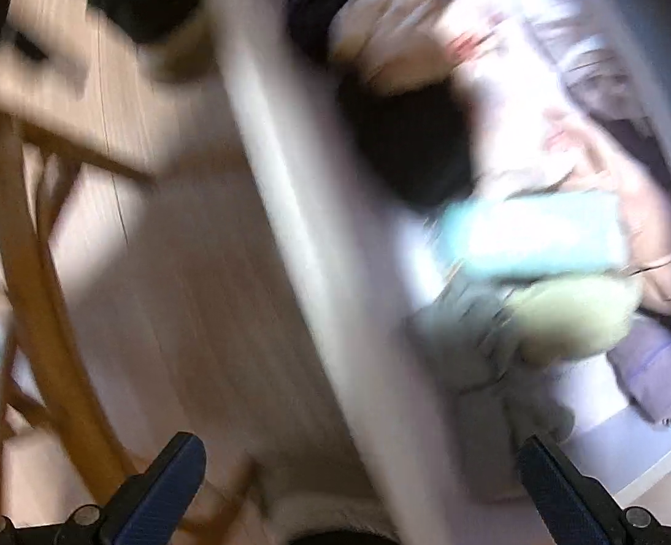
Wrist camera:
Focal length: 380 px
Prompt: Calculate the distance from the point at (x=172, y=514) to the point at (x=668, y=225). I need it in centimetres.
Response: 25.1

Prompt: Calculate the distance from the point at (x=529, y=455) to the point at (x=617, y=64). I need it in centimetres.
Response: 20.5

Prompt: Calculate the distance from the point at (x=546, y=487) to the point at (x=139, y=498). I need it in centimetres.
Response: 10.6

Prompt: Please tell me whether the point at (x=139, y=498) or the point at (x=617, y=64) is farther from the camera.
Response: point at (x=617, y=64)

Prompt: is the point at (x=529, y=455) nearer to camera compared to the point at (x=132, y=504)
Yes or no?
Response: No

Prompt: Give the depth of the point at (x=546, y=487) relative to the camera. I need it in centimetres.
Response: 7.9

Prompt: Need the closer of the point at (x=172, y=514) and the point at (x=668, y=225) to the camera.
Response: point at (x=172, y=514)

